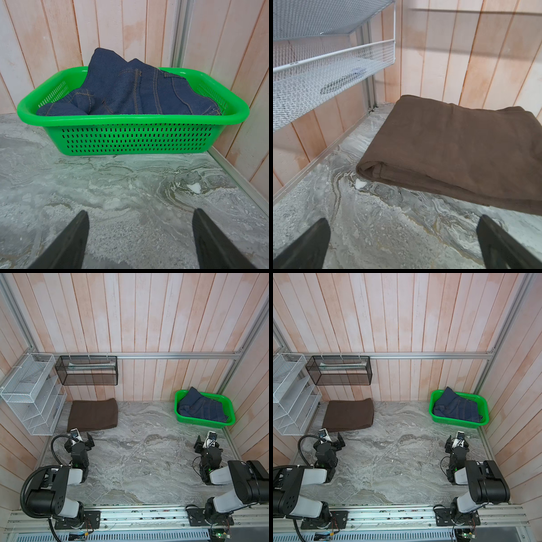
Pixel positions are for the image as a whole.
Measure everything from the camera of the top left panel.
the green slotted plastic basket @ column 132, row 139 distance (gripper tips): 16 centimeters.
